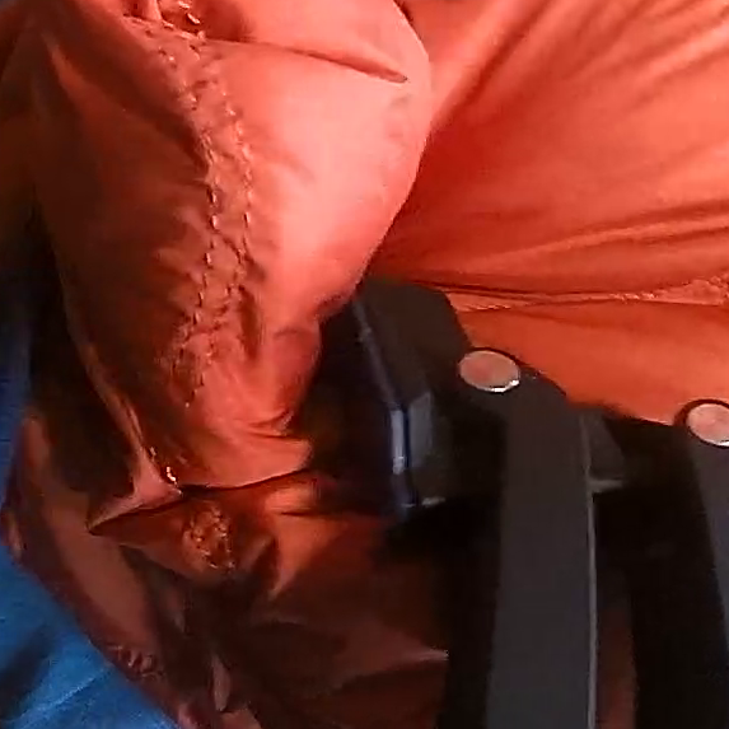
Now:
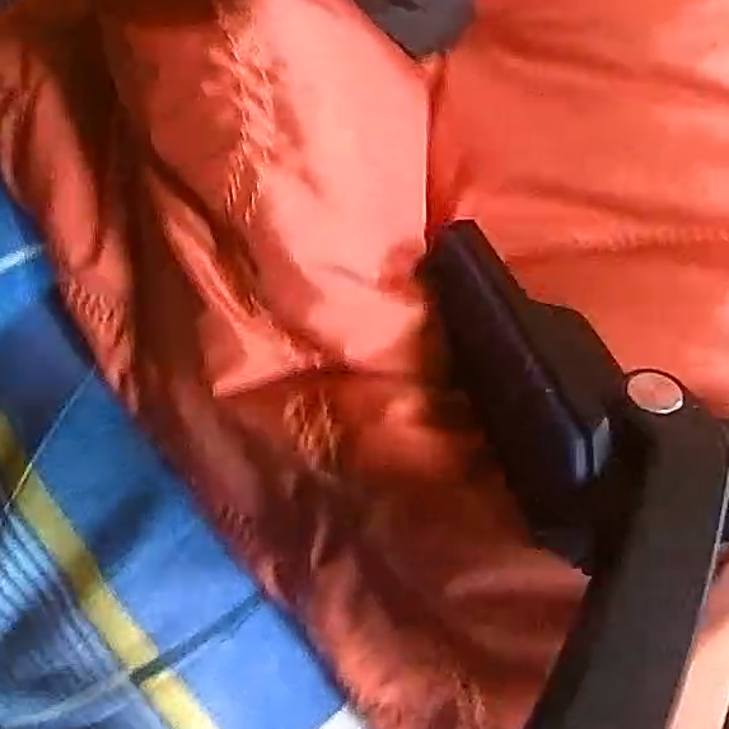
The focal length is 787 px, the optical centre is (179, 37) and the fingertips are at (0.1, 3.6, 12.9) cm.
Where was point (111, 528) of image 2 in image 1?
[6, 677]
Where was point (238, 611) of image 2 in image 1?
out of view
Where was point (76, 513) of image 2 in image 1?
out of view
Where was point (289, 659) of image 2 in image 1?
out of view
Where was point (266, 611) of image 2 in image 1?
out of view
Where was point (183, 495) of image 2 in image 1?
[81, 640]
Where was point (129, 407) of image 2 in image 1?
[12, 548]
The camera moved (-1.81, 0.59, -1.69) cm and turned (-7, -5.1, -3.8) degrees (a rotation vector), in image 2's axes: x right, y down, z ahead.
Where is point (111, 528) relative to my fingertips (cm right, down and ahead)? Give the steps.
Same point in image 1: (6, 677)
Lens distortion: too large to triangulate
Estimated depth ≈ 13.3 cm
Right of the camera ≈ -1.3 cm
Down from the camera ≈ 9.7 cm
Offset = (right, down, depth) - fingertips = (-1.3, 9.7, 13.3) - (0.1, 3.6, 12.9) = (-1.4, 6.1, 0.4) cm
If I closed now, would that point be between the fingertips? no
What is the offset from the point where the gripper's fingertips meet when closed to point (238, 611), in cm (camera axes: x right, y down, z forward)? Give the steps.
Same point in image 1: out of view, so can't triangulate
Estimated depth ≈ 12.6 cm
Right of the camera ≈ 1.2 cm
Down from the camera ≈ 11.4 cm
Offset = (right, down, depth) - fingertips = (1.2, 11.4, 12.6) - (0.1, 3.6, 12.9) = (1.1, 7.8, -0.3) cm
If I closed now, would that point be between the fingertips? no
